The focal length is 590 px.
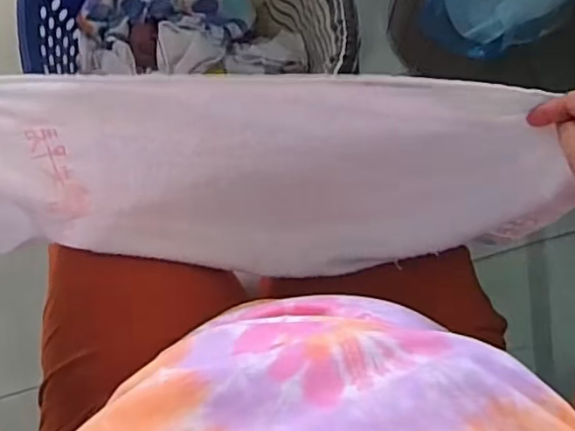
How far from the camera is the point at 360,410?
1.033 ft

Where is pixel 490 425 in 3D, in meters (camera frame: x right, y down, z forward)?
(0.105, 0.109, 0.318)

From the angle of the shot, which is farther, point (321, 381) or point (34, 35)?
point (34, 35)

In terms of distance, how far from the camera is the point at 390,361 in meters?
0.361

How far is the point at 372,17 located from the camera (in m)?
1.269

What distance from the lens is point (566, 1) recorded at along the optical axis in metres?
0.721

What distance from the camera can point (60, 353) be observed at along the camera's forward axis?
1.897 ft

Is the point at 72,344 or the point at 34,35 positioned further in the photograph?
the point at 34,35

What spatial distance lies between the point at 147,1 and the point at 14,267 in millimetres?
539

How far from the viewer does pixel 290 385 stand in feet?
1.108

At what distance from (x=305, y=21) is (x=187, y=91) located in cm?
50.8

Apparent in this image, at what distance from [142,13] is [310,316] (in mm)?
716

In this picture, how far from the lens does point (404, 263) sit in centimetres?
58.9

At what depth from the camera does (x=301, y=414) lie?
0.330 m

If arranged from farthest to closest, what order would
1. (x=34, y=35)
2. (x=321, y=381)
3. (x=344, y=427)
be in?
(x=34, y=35) > (x=321, y=381) > (x=344, y=427)

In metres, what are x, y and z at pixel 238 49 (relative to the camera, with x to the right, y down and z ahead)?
(-0.085, -0.284, 1.002)

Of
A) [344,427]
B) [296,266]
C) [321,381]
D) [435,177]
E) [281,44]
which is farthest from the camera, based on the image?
[281,44]

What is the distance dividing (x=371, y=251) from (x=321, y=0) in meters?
0.466

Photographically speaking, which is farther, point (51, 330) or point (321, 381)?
point (51, 330)

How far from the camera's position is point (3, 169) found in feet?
1.413

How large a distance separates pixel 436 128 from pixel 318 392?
28.5cm

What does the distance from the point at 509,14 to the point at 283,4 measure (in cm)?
39.8

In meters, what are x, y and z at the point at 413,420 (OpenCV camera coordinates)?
(0.065, 0.105, 0.314)
